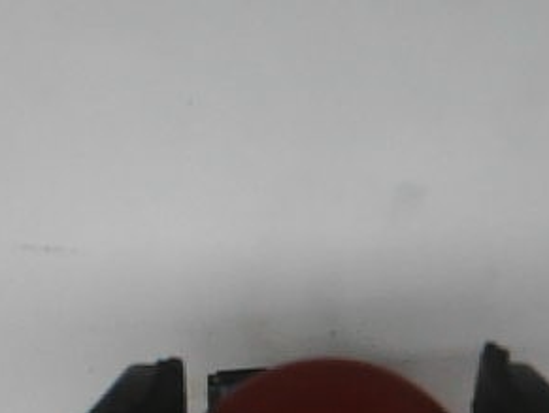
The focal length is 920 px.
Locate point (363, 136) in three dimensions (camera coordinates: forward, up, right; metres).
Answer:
(0.215, 0.016, 0.021)

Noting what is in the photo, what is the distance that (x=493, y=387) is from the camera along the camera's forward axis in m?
0.112

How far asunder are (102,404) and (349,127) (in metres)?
0.121

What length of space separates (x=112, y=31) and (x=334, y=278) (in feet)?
0.254

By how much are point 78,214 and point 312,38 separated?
0.068 m

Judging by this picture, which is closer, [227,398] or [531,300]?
[227,398]

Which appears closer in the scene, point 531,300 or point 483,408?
point 483,408

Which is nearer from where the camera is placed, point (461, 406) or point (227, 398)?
point (227, 398)

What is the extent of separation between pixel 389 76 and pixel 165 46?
0.053 m

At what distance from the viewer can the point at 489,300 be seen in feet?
0.680

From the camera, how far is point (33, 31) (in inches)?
8.58

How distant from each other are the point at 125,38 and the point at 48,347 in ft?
0.238

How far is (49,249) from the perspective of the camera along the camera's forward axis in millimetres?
207

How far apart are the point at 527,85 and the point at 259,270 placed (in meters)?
0.078

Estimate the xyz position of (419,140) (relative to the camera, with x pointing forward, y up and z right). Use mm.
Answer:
(215, 15, 34)

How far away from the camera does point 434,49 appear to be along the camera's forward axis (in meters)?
0.220

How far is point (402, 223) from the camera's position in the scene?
0.690 ft

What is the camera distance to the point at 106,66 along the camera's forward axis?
216 mm

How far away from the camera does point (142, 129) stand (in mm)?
213

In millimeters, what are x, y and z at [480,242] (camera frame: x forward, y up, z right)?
(210, -8, 47)

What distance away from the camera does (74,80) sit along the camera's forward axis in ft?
0.707
